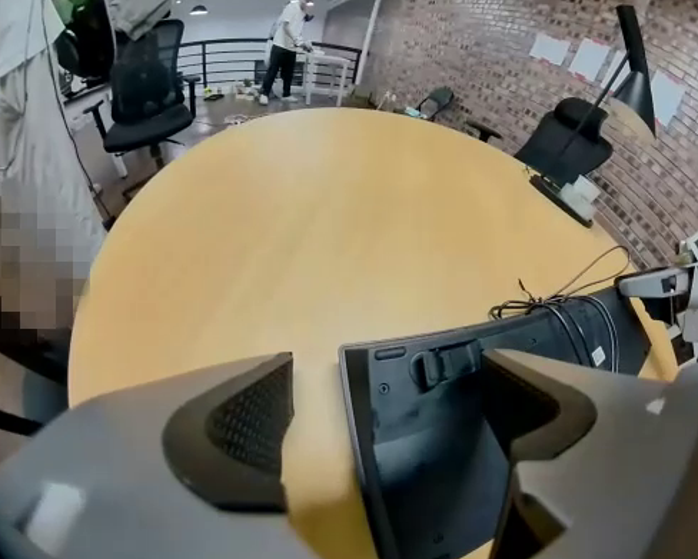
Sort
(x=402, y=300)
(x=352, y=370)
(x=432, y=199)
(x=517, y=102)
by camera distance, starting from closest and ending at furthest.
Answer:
(x=352, y=370) → (x=402, y=300) → (x=432, y=199) → (x=517, y=102)

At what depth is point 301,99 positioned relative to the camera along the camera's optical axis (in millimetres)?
2892

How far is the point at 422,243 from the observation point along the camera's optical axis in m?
0.204

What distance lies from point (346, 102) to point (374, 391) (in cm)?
427.6

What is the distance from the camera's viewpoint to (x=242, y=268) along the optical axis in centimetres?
16.3

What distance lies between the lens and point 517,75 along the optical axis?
92.9 centimetres

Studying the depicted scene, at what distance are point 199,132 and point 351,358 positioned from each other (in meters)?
2.944

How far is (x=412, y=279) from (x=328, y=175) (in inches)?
6.79

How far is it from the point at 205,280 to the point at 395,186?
0.235 m

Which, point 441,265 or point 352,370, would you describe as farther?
point 441,265

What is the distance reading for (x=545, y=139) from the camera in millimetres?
737

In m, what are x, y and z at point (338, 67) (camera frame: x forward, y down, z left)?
(2.665, -3.526, 0.334)

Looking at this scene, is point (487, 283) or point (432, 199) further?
point (432, 199)

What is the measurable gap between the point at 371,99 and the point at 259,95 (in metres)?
1.946

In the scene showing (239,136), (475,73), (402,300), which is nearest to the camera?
(402,300)

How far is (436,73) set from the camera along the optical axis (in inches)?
65.76

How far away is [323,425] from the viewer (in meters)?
0.112

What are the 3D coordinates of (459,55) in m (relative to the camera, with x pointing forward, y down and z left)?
(1.310, -2.288, -1.045)

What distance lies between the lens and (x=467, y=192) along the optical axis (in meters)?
0.290

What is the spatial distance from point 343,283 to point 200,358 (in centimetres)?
10.9

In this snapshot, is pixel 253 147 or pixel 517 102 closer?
pixel 253 147

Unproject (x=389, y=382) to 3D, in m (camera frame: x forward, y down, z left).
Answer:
(0.078, 0.039, -0.014)

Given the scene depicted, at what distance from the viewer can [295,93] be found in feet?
10.046
